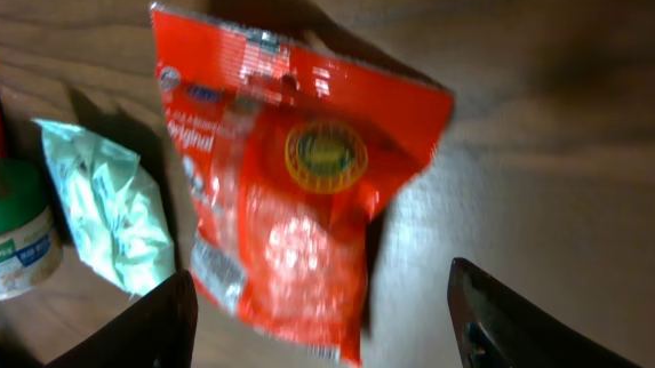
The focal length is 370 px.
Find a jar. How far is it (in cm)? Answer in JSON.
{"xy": [5, 242], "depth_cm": 24.6}
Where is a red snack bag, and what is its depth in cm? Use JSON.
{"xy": [305, 132], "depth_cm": 13.2}
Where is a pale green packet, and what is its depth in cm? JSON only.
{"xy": [106, 189], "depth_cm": 20.3}
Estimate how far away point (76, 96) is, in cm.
22.2
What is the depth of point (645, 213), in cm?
12.0
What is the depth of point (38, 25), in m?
0.210
